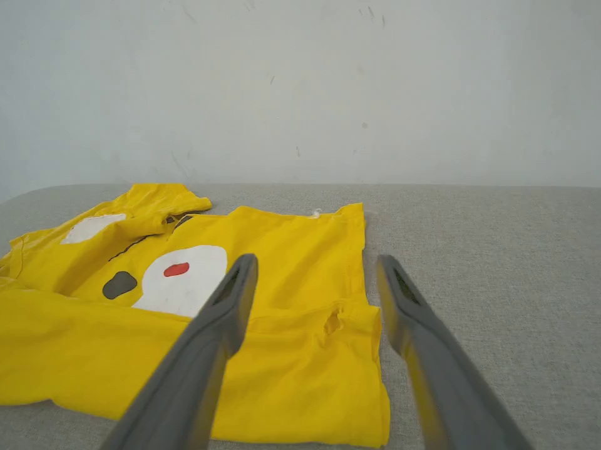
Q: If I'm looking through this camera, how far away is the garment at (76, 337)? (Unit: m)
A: 0.249
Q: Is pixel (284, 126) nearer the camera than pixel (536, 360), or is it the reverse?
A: pixel (536, 360)
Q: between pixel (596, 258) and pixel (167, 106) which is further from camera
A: pixel (167, 106)
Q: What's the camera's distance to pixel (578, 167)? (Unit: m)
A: 0.505
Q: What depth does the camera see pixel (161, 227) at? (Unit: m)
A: 0.358
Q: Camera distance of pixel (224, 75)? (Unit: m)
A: 0.544
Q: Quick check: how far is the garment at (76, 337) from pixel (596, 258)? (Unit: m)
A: 0.465
